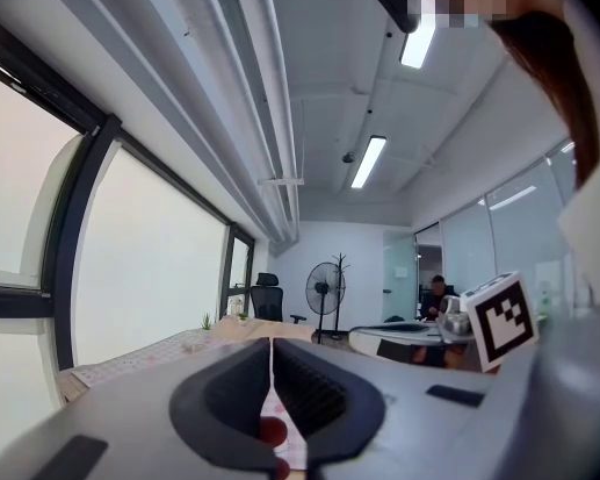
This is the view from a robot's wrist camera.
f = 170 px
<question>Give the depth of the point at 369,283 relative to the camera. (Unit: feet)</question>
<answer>around 12.4 feet</answer>
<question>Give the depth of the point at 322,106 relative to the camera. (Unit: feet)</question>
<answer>around 7.0 feet</answer>
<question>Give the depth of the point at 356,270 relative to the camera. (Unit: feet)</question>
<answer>around 12.6 feet</answer>
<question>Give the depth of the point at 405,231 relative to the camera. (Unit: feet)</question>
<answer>around 13.4 feet</answer>
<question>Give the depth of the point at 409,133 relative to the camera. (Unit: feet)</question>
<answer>around 8.1 feet</answer>
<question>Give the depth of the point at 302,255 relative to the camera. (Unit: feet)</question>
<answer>around 12.9 feet</answer>
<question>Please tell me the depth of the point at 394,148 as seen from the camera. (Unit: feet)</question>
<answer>around 9.4 feet</answer>
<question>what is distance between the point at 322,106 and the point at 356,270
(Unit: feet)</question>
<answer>around 10.4 feet</answer>
